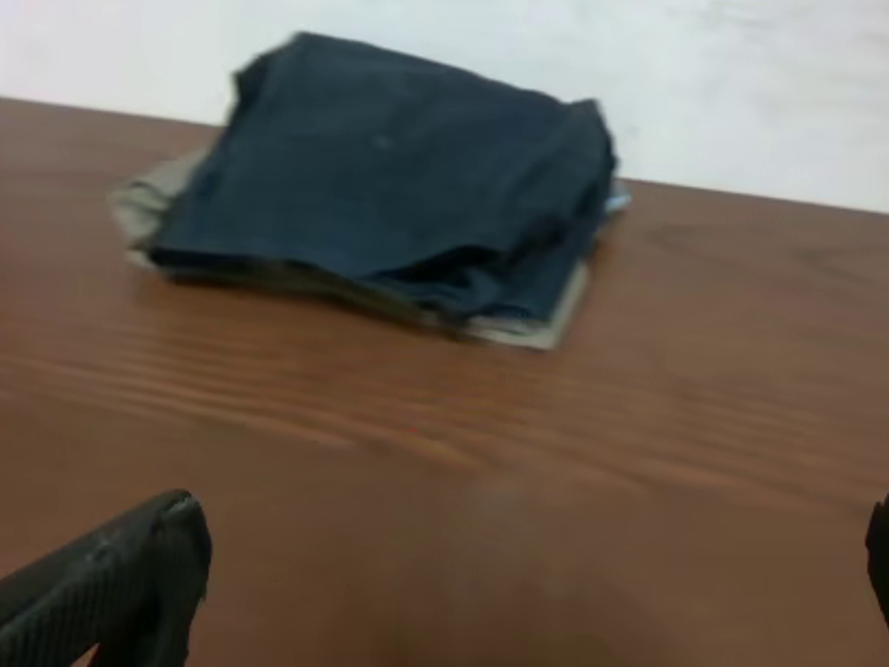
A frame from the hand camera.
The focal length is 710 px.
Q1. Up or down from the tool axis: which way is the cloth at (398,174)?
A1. You'd move down.

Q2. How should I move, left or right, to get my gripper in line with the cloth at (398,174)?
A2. The cloth at (398,174)? left.

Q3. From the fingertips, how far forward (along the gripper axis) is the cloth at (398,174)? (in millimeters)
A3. Around 336 mm forward.

